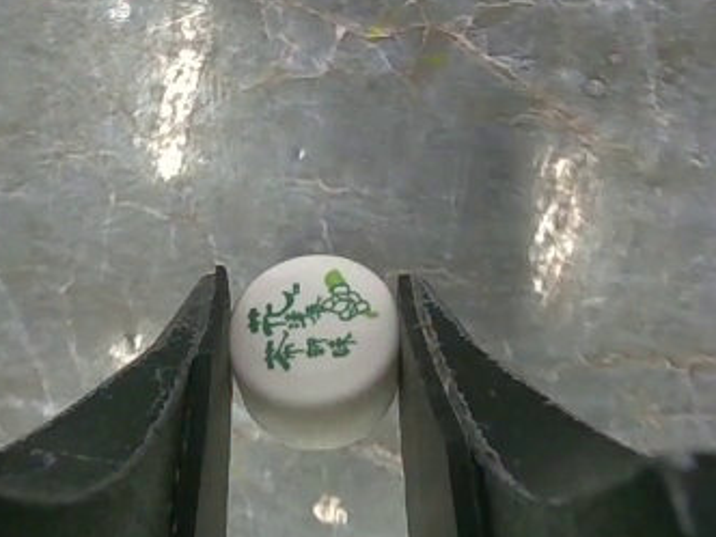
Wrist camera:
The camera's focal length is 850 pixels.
Query: Checking: how far is the spot at pixel <145, 419> from my camera right now?
Result: About 9.0 centimeters
Query: which of the spot at pixel <611, 244> and the spot at pixel <397, 343> does the camera see from farther away
Result: The spot at pixel <611, 244>
Query: How far away does the spot at pixel <52, 367> sit from the point where this was shot?
Result: About 18.6 centimeters
Query: The spot at pixel <136, 33> — depth?
Result: About 16.6 centimeters
Query: Camera-to-spot at pixel <630, 262> range?
Result: About 16.7 centimeters
Query: how far the spot at pixel <397, 343> from the spot at pixel <611, 244>
Result: About 6.1 centimeters
Query: Tell me if the spot at pixel <57, 359> is beyond 13 centimeters from the camera. Reply YES or NO.
Result: YES
